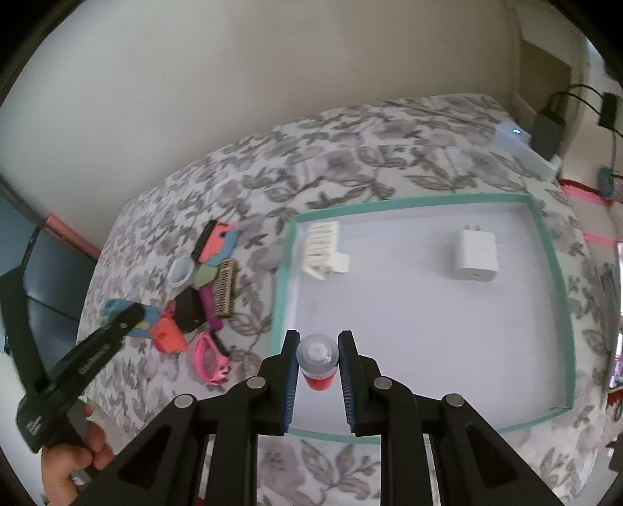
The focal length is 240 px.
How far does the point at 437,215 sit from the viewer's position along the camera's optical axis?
0.800ft

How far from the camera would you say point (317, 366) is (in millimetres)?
94

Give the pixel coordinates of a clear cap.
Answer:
(316, 360)

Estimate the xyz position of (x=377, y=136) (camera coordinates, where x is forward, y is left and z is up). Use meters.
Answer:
(0.339, -0.101, 0.227)

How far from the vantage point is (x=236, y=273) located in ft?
1.039

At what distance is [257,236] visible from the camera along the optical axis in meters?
0.334

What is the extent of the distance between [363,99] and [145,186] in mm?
787

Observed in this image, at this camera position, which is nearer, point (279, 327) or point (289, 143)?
point (279, 327)

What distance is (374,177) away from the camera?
30.3 centimetres

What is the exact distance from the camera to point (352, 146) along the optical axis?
1.143ft

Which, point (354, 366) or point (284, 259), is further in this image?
point (284, 259)

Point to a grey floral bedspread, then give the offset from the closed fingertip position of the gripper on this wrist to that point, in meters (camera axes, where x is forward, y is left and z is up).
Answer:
(351, 129), offset (0.242, -0.062, 0.298)

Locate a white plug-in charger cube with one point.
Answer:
(476, 255)

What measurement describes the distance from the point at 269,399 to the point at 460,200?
0.853 ft

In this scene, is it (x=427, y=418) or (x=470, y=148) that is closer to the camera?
(x=427, y=418)

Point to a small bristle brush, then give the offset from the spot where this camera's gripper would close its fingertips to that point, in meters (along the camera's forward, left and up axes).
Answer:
(227,286), offset (0.169, 0.117, 0.020)

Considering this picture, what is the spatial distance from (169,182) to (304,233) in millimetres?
564

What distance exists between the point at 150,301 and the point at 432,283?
0.466m

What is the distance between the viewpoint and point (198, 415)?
0.061 metres

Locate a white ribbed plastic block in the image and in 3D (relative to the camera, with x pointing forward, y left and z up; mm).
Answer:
[322, 249], at (224, -6, 23)

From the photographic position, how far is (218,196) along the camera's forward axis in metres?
0.421

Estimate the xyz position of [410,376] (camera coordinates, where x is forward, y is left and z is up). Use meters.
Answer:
(0.191, -0.085, -0.092)
